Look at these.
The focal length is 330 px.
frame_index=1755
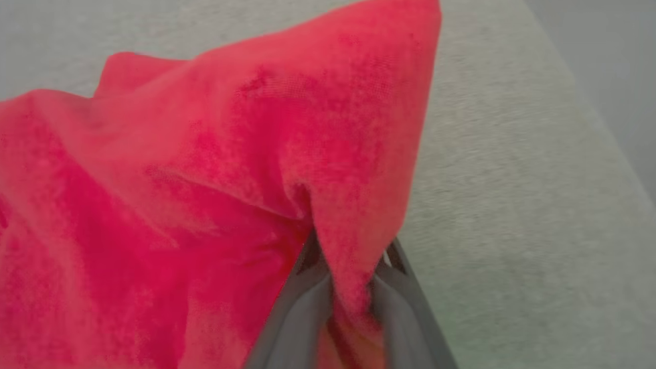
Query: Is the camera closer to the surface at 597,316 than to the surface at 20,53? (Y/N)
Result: Y
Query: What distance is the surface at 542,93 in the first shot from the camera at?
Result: 19.3 cm
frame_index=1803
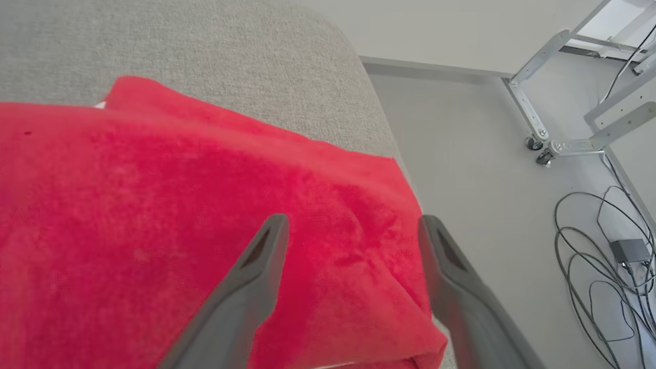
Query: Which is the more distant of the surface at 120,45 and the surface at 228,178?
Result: the surface at 120,45
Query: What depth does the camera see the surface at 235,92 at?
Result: 24.8 cm
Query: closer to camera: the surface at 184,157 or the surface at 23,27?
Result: the surface at 184,157
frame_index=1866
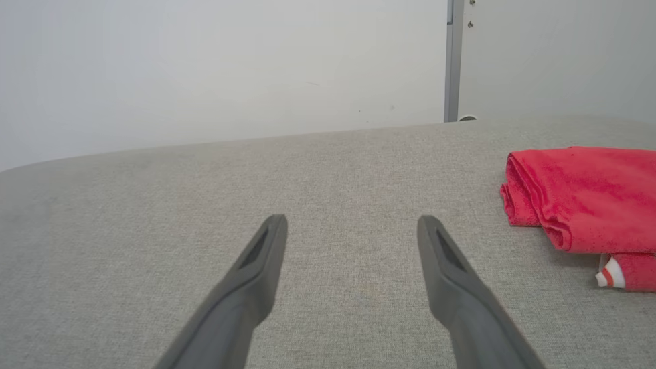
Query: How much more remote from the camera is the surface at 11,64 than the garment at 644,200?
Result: 47.5 cm
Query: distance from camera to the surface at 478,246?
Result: 25.1 cm
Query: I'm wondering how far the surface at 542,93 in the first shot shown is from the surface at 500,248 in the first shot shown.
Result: 10.4 cm
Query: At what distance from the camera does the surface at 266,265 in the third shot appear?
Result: 8.8 cm
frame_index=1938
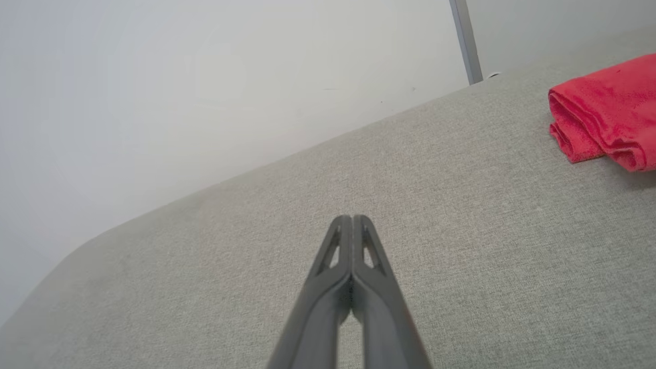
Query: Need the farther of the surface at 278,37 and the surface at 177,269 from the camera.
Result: the surface at 278,37
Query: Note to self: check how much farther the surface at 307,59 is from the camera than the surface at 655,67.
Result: 38.7 cm
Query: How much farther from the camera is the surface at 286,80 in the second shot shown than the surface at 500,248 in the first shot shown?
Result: 11.1 cm
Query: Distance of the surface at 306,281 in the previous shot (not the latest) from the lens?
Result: 25.2 cm
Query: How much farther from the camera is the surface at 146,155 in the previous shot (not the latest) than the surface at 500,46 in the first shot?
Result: 29.1 cm
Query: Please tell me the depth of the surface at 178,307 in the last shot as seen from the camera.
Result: 31.9 cm
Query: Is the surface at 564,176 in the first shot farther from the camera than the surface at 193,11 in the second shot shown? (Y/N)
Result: N
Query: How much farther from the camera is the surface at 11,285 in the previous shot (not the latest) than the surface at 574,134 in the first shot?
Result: 12.8 cm
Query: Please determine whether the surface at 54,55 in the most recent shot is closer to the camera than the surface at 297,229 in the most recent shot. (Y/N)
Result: N
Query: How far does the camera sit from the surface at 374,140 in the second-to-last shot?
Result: 41.8 cm
